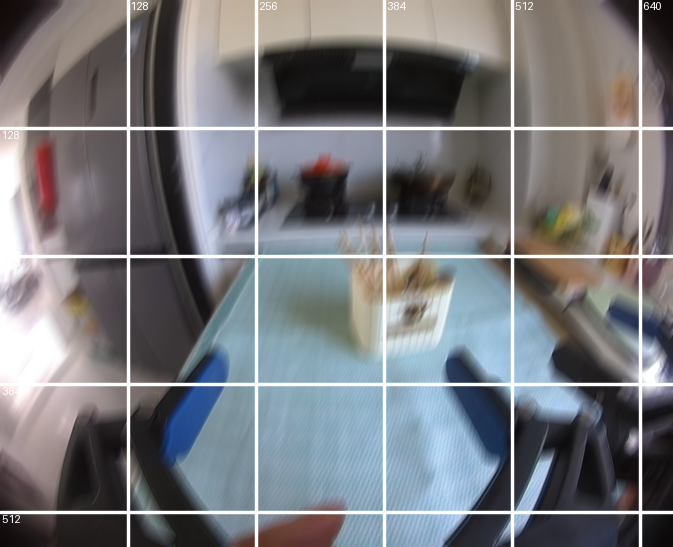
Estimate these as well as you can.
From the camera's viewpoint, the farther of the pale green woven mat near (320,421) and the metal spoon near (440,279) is the metal spoon.
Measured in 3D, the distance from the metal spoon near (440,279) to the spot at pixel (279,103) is 1116 millimeters.
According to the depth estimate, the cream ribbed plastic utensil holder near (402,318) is 409 millimeters from the camera.
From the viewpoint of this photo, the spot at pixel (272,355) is 460 millimeters away.
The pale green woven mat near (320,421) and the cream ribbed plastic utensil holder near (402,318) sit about 206 millimeters from each other.
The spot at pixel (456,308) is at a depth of 557 millimeters.
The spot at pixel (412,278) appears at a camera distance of 502 millimeters.
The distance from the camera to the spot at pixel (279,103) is 1020 millimeters.
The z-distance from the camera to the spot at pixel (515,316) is 497 millimeters.
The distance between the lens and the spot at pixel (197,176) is 739 millimeters.
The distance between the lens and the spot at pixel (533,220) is 877 millimeters.
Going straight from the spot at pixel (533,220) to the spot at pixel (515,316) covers 684 millimeters.
